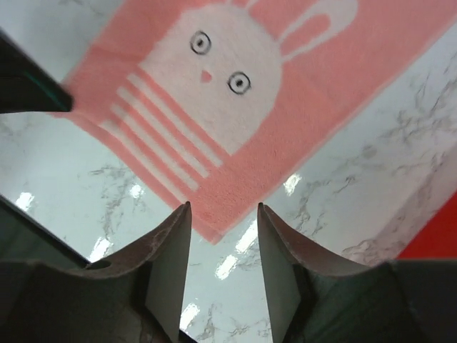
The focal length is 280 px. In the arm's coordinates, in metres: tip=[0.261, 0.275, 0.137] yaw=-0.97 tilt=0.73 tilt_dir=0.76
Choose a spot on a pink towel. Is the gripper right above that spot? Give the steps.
Pink towel: pixel (213, 96)
Going straight down, the gripper lands at: (243, 173)
Error right in the picture ~ -0.030 m
Error up in the picture ~ 0.076 m
Picture right, in the arm's axes = (cos(yaw), sin(yaw)) = (cos(-0.97), sin(-0.97)) = (0.565, -0.825)
Picture up, in the arm's axes = (-sin(yaw), cos(yaw)) = (0.825, 0.565)
Move = error right * picture right + error up * picture up = -0.030 * (0.565, -0.825) + 0.076 * (0.825, 0.565) = (0.046, 0.068) m
New position = tip + move = (0.261, 0.275) + (0.046, 0.068) = (0.307, 0.343) m
Distance to move = sqrt(0.046**2 + 0.068**2) = 0.082 m
Lined up (within 0.02 m)? 0.082 >= 0.02, so no
